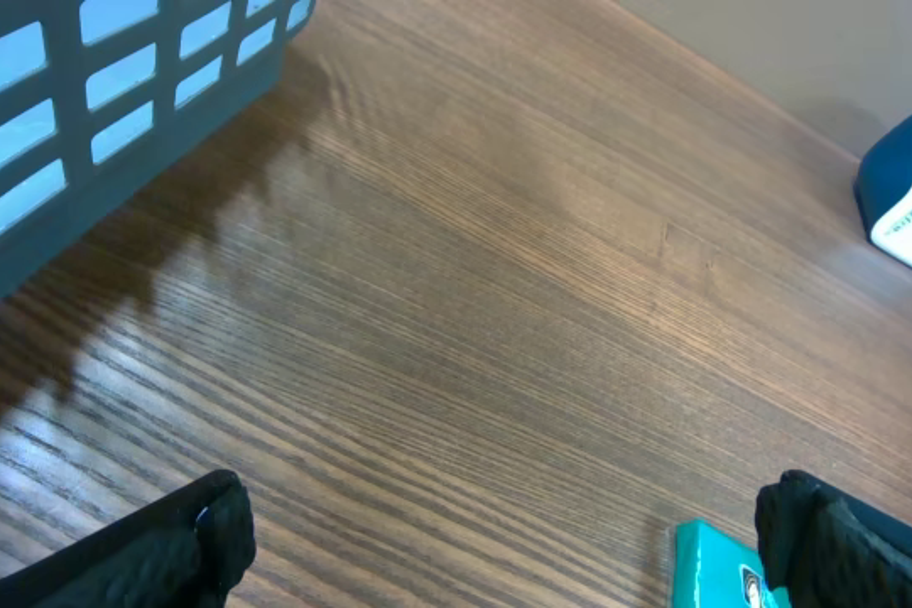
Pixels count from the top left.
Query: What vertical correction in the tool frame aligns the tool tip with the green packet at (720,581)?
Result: down by 11.7 cm
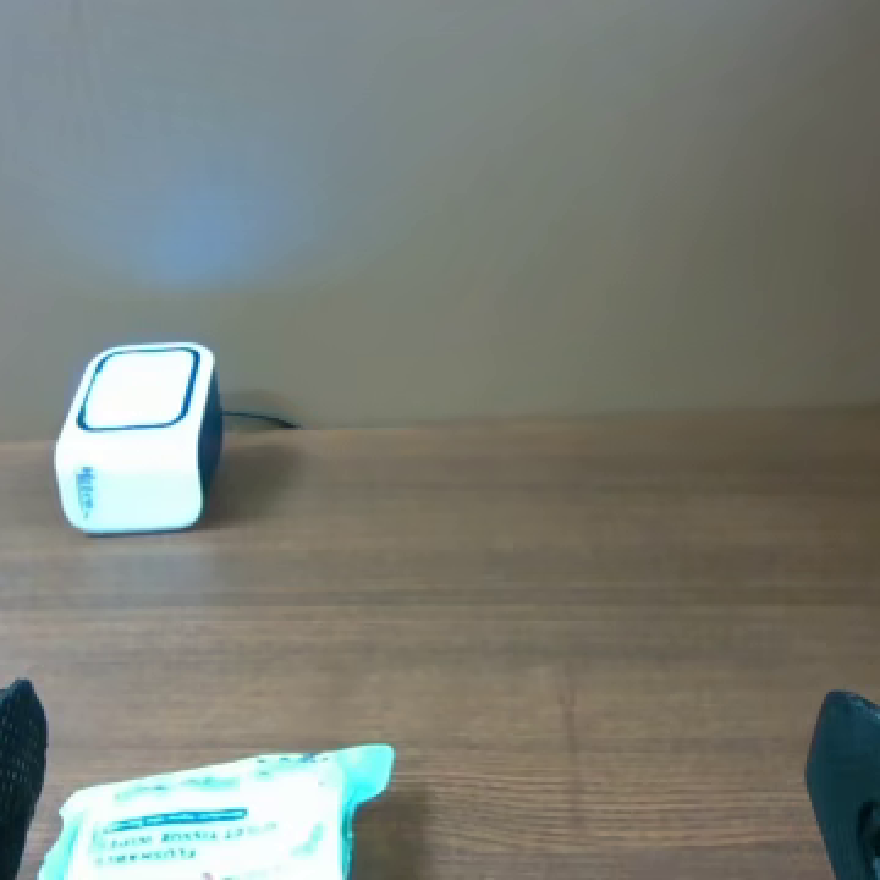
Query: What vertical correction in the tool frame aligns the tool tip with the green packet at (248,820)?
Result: down by 15.6 cm
